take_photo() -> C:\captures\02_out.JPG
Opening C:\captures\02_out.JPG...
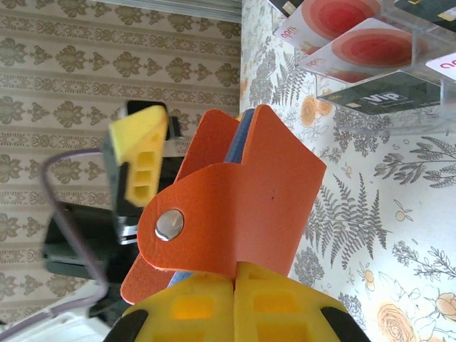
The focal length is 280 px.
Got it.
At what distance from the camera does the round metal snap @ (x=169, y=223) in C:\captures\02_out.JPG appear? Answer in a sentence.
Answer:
The scene depth at the round metal snap @ (x=169, y=223) in C:\captures\02_out.JPG is 3.2 inches.
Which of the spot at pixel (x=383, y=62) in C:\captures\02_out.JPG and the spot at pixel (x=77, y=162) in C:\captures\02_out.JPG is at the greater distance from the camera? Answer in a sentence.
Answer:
Ranking the spot at pixel (x=383, y=62) in C:\captures\02_out.JPG and the spot at pixel (x=77, y=162) in C:\captures\02_out.JPG by depth, the farther comes out as the spot at pixel (x=77, y=162) in C:\captures\02_out.JPG.
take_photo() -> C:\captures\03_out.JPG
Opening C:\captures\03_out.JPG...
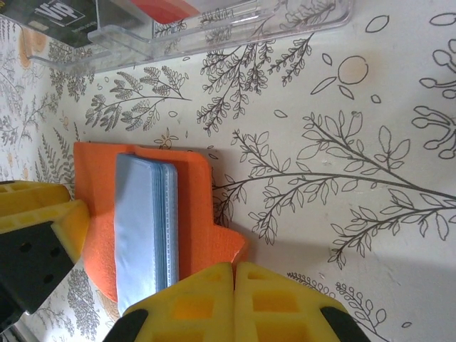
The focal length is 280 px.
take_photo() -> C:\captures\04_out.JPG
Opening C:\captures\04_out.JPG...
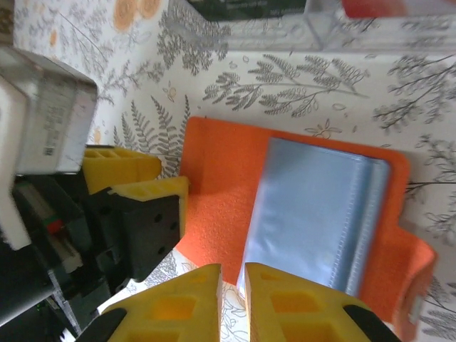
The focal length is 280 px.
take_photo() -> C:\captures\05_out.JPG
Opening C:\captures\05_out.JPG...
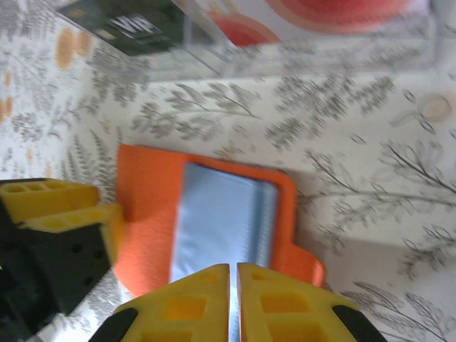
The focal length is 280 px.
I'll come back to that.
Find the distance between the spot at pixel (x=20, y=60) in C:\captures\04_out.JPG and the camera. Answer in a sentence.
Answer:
The distance between the lens and the spot at pixel (x=20, y=60) in C:\captures\04_out.JPG is 3.7 inches.
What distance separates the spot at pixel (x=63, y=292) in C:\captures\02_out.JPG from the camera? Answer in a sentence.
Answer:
The spot at pixel (x=63, y=292) in C:\captures\02_out.JPG has a depth from the camera of 27.1 inches.
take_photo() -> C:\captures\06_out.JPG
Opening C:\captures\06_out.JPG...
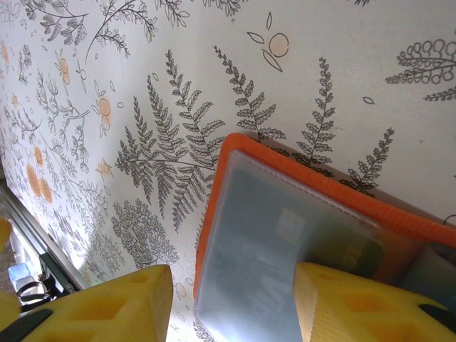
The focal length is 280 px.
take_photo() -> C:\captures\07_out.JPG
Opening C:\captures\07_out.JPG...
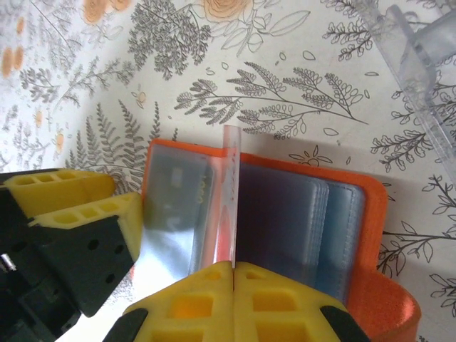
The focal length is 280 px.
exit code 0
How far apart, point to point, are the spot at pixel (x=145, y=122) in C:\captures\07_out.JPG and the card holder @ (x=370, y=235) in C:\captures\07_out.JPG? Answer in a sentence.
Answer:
In the real scene, the spot at pixel (x=145, y=122) in C:\captures\07_out.JPG and the card holder @ (x=370, y=235) in C:\captures\07_out.JPG are separated by 6.0 inches, point to point.
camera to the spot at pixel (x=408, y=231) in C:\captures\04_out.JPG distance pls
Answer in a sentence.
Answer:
From the lens, the spot at pixel (x=408, y=231) in C:\captures\04_out.JPG is about 5.0 inches away.
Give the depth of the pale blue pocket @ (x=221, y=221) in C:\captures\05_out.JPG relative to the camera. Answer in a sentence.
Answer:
The scene depth at the pale blue pocket @ (x=221, y=221) in C:\captures\05_out.JPG is 5.7 inches.
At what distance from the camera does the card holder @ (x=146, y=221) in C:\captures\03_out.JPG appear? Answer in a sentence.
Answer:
The estimated depth of the card holder @ (x=146, y=221) in C:\captures\03_out.JPG from the camera is 4.8 inches.
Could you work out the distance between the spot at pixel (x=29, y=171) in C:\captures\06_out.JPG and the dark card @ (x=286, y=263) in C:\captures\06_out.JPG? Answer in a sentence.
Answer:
In the real scene, the spot at pixel (x=29, y=171) in C:\captures\06_out.JPG and the dark card @ (x=286, y=263) in C:\captures\06_out.JPG are separated by 13.8 inches, point to point.
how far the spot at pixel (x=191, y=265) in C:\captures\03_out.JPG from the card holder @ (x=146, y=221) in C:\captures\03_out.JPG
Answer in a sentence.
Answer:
The spot at pixel (x=191, y=265) in C:\captures\03_out.JPG and the card holder @ (x=146, y=221) in C:\captures\03_out.JPG are 1.1 inches apart.
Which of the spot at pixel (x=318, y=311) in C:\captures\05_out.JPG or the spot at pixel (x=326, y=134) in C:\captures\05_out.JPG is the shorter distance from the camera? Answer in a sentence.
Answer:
In the comparison between the spot at pixel (x=318, y=311) in C:\captures\05_out.JPG and the spot at pixel (x=326, y=134) in C:\captures\05_out.JPG, the closer to the camera is the spot at pixel (x=318, y=311) in C:\captures\05_out.JPG.
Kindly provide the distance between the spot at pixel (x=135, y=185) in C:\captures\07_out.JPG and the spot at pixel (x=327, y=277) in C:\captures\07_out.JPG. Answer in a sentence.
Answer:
The vector from the spot at pixel (x=135, y=185) in C:\captures\07_out.JPG to the spot at pixel (x=327, y=277) in C:\captures\07_out.JPG has a length of 5.6 inches.
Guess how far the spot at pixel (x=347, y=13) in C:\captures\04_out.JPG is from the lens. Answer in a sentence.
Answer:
Looking through the camera, the spot at pixel (x=347, y=13) in C:\captures\04_out.JPG is about 5.3 inches away.
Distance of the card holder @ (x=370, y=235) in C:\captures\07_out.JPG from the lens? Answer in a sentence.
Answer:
The card holder @ (x=370, y=235) in C:\captures\07_out.JPG appears at a camera distance of 3.9 inches.
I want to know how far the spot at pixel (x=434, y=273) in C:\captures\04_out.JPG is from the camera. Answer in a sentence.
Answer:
The spot at pixel (x=434, y=273) in C:\captures\04_out.JPG sits 4.7 inches from the camera.
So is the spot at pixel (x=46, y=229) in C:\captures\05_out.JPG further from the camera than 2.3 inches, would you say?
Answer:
yep
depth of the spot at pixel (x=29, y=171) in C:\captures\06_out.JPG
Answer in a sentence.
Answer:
Along the camera's viewing axis, the spot at pixel (x=29, y=171) in C:\captures\06_out.JPG is 13.0 inches out.
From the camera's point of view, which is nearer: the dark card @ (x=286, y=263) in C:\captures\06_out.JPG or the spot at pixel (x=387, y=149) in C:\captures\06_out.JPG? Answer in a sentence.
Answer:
Comparing how far the dark card @ (x=286, y=263) in C:\captures\06_out.JPG and the spot at pixel (x=387, y=149) in C:\captures\06_out.JPG are from the camera, the nearer is the spot at pixel (x=387, y=149) in C:\captures\06_out.JPG.
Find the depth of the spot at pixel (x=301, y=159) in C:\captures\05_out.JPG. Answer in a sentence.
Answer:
Looking through the camera, the spot at pixel (x=301, y=159) in C:\captures\05_out.JPG is about 5.1 inches away.
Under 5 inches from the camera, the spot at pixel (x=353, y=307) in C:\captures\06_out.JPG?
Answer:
yep
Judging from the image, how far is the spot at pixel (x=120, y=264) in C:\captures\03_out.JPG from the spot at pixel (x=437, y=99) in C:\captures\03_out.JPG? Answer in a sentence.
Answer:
Taking depth into account, the spot at pixel (x=120, y=264) in C:\captures\03_out.JPG and the spot at pixel (x=437, y=99) in C:\captures\03_out.JPG are 5.9 inches apart.
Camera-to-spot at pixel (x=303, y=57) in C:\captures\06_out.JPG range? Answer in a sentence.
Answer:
The spot at pixel (x=303, y=57) in C:\captures\06_out.JPG sits 3.4 inches from the camera.
